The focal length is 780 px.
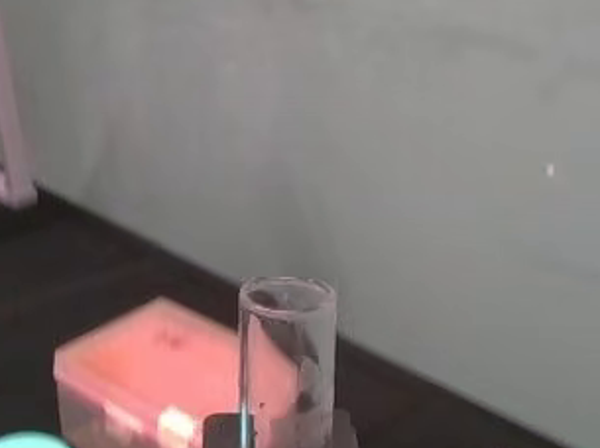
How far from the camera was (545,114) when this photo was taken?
70.0cm

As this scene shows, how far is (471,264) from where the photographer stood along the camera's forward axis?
799mm

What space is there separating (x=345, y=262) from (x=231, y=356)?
500mm

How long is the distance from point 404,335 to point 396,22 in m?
0.345

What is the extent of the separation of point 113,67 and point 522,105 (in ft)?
2.024

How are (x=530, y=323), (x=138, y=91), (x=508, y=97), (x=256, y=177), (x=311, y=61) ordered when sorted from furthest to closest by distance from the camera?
(x=138, y=91)
(x=256, y=177)
(x=311, y=61)
(x=530, y=323)
(x=508, y=97)

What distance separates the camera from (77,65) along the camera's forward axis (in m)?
1.152

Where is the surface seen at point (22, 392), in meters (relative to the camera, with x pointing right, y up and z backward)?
(-0.170, -0.103, -0.469)

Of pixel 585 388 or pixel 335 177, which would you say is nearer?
pixel 585 388

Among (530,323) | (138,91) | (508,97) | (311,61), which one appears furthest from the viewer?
(138,91)

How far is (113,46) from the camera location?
107.8 centimetres

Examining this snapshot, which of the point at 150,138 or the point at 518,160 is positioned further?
the point at 150,138

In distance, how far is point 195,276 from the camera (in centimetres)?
61.7

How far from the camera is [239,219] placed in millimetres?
1012

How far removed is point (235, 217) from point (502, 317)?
375mm

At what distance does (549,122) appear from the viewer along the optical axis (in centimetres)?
70.1

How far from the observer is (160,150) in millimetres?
1079

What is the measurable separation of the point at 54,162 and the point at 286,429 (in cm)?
121.0

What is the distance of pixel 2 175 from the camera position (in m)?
0.748

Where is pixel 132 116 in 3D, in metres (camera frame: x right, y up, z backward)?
(-0.242, 0.155, -1.098)

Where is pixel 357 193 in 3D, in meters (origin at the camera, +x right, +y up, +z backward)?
(0.061, 0.035, -0.868)

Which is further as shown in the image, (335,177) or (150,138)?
(150,138)

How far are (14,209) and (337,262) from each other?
37.8 cm
